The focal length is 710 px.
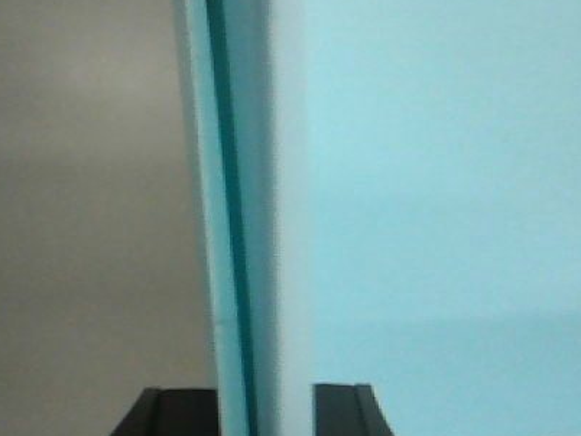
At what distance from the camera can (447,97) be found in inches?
7.38

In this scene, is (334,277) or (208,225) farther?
(334,277)

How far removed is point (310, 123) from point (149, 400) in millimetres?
108

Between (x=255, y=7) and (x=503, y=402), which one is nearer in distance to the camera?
(x=255, y=7)

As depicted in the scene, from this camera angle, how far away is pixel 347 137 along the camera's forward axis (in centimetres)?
18.5

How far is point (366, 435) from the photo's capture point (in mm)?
91

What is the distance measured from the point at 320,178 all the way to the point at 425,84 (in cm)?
3.6

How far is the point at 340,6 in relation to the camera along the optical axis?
179 millimetres

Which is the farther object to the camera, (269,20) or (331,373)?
(331,373)

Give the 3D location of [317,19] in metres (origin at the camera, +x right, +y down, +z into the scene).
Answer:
(0.007, -0.050, 0.180)

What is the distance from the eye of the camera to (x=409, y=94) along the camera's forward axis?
0.604ft

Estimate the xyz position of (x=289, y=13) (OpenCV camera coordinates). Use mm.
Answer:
(0, -22, 78)

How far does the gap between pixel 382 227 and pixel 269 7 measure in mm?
116

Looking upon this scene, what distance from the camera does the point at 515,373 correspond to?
20.8 centimetres

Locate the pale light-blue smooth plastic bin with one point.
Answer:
[493, 201]

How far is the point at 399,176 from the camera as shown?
0.599ft

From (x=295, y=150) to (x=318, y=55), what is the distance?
0.107m

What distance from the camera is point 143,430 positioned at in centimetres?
9.0
